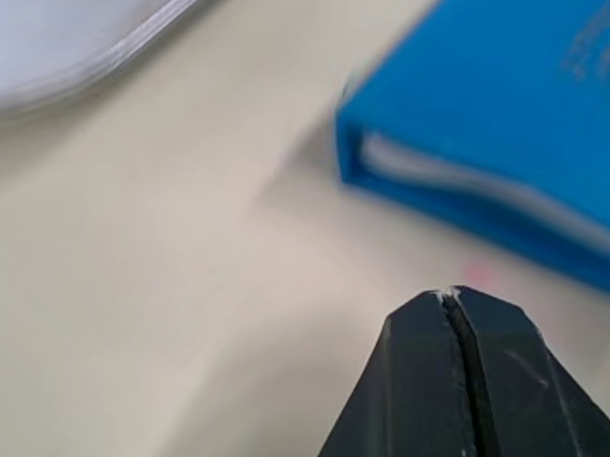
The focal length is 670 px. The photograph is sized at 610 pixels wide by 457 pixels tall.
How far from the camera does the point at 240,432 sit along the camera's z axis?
0.120 m

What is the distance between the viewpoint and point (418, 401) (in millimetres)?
66

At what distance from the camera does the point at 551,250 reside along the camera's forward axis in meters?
0.137

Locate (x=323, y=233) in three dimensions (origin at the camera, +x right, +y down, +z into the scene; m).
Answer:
(0.004, 0.001, 0.150)

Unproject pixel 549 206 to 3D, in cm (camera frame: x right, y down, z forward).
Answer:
(4.8, -0.4, 12.8)

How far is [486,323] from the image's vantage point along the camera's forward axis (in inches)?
3.05

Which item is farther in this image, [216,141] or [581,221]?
[216,141]

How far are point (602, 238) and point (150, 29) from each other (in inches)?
5.47

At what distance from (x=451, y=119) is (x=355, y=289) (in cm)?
4.2

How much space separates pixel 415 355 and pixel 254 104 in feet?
0.382

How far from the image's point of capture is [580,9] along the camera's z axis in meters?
0.172

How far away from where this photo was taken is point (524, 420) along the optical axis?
6.2 centimetres

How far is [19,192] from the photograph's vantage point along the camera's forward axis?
158 millimetres

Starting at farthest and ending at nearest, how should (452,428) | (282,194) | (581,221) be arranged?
1. (282,194)
2. (581,221)
3. (452,428)

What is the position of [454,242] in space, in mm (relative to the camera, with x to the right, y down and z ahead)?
(33, 3, 147)

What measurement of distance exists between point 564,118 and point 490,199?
2.6cm

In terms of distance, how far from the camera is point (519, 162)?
133mm

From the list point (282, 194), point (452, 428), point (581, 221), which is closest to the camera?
point (452, 428)

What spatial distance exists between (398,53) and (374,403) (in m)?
0.109

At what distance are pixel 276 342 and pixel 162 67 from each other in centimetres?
9.2

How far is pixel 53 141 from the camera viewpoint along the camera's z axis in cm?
16.9
